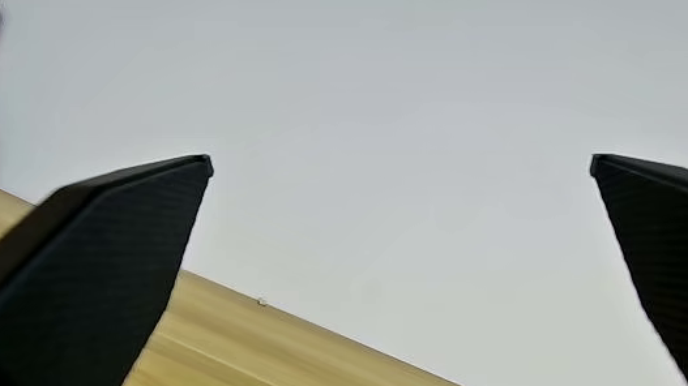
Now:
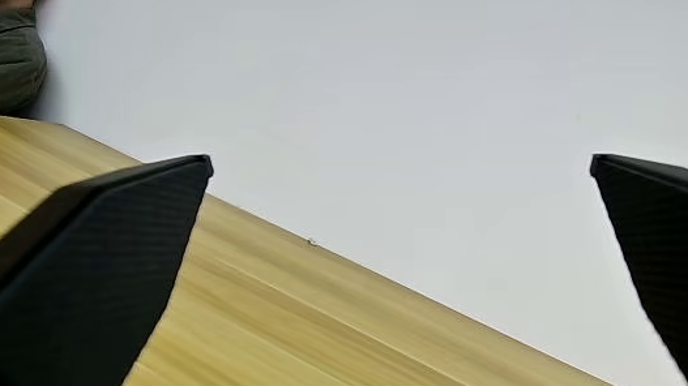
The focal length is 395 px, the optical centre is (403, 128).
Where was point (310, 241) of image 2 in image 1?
[258, 301]
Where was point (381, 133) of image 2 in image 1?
[333, 184]
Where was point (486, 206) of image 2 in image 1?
[439, 255]
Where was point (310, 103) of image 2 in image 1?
[260, 156]
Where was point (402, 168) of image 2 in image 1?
[355, 220]
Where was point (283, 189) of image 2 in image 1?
[232, 247]
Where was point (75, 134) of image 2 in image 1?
[6, 196]
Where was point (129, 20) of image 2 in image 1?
[71, 75]
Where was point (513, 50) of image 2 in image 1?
[458, 100]
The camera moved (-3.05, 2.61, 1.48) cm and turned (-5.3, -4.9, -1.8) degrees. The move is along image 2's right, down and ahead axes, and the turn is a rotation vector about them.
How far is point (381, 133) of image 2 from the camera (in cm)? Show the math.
Same point in image 1: (333, 184)
Lens distortion: small
Without the rotation = (333, 184) rotated by (5.3, 4.9, 1.8) degrees = (367, 145)
Parallax in x = 367 - 381 = -14 px
Pixels from centre = 367 - 403 = -36 px
Depth = (focal length * move right - pixels from centre * move ahead) / parallax = (395 * (-3.05) - (-36) * 1.48) / (-14) = (-1204.75 - (-53.28)) / (-14) = -1151.47 / (-14) = 82.2 cm
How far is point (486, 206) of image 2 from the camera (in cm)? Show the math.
Same point in image 1: (439, 255)
Lens distortion: small
Without the rotation = (439, 255) rotated by (5.3, 4.9, 1.8) degrees = (469, 218)
Parallax in x = 469 - 486 = -17 px
Pixels from centre = 469 - 403 = 66 px
Depth = (focal length * move right - pixels from centre * move ahead) / parallax = (395 * (-3.05) - 66 * 1.48) / (-17) = (-1204.75 - 97.68) / (-17) = -1302.43 / (-17) = 76.6 cm
